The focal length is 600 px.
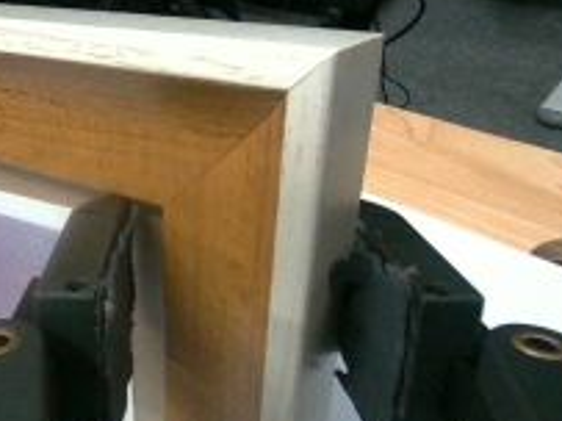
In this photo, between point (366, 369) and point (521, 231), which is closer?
point (366, 369)

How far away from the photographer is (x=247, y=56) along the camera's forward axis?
7.5 cm

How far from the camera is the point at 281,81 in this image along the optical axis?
0.075 metres

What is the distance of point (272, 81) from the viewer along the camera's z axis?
7.5 centimetres

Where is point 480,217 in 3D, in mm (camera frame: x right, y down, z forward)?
(103, 4, 342)

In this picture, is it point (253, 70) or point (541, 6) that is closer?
point (253, 70)

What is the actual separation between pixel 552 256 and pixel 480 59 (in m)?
1.252

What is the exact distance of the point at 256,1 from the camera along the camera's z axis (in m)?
1.580

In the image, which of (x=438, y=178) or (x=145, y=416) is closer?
(x=145, y=416)

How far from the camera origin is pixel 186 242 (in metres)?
0.088

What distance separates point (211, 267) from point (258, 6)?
5.244ft

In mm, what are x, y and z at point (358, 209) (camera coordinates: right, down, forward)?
(11, 0, 96)

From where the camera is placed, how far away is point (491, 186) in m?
0.357

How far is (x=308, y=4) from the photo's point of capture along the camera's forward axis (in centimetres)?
153.9

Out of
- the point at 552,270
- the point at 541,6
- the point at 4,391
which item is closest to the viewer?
the point at 4,391

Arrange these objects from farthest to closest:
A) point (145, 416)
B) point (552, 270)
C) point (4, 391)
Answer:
point (552, 270), point (145, 416), point (4, 391)

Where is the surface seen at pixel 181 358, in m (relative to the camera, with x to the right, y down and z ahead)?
(-0.016, 0.024, 0.094)

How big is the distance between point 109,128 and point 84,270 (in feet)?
0.085

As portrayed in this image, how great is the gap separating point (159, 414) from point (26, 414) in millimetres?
48

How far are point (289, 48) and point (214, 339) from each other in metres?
0.043

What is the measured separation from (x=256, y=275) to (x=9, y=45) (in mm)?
51

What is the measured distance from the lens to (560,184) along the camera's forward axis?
0.356 meters

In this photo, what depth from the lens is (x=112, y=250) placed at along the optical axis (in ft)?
0.257
